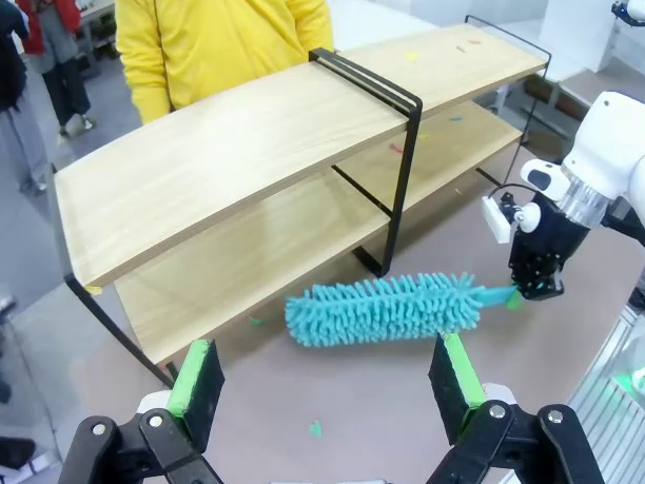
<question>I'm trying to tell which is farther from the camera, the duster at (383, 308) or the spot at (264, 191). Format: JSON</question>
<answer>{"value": "duster at (383, 308)"}</answer>
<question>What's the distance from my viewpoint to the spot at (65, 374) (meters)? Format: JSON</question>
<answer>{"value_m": 1.220}</answer>
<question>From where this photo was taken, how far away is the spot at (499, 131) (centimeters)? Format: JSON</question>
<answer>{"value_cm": 71.9}</answer>
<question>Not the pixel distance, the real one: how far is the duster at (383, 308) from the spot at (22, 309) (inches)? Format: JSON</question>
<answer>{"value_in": 69.6}</answer>
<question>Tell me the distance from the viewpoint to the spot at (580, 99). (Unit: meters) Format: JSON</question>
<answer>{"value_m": 1.123}</answer>
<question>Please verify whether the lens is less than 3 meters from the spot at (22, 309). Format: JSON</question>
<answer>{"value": true}</answer>
